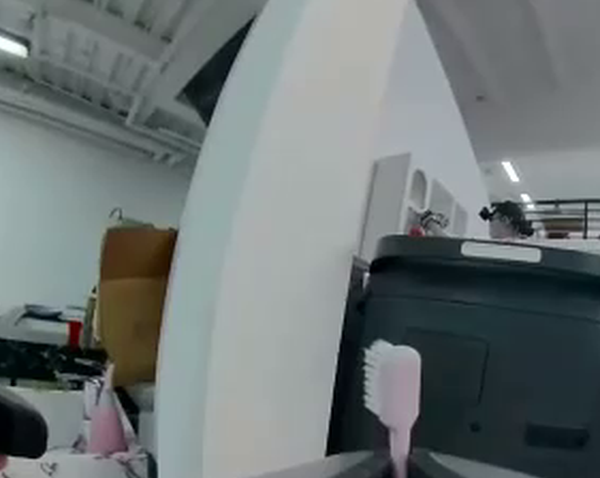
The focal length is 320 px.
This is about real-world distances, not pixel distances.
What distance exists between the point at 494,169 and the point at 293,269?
684.4 centimetres

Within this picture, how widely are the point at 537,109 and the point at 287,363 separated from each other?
6.36 meters

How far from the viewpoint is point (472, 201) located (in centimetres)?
281.5

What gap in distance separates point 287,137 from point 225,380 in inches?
14.13

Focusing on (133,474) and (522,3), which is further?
(522,3)

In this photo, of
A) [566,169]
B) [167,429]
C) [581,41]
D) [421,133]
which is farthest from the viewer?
[566,169]

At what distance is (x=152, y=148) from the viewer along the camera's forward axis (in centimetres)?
369.3

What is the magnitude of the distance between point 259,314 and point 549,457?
0.53 meters

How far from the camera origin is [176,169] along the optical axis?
13.429 ft

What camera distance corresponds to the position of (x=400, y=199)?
71.48 inches

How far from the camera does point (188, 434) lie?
432 mm

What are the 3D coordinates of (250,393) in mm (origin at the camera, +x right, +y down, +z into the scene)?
(-79, 217, 444)

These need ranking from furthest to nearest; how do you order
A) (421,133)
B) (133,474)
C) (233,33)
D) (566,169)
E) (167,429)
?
(566,169), (421,133), (233,33), (133,474), (167,429)

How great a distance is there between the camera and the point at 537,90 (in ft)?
14.27

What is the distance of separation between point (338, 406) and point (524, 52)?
5.66 m

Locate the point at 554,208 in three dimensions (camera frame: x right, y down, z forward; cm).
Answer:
(462.3, -76.8, 482.7)

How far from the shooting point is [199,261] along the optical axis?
50.9cm

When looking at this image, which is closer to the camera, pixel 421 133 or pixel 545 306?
pixel 545 306

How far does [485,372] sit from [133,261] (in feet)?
4.71

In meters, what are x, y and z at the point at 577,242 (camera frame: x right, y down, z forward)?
(4.323, -0.113, 3.901)

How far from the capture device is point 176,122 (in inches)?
133.26

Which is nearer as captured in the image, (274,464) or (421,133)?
(274,464)

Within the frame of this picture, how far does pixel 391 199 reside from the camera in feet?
6.09
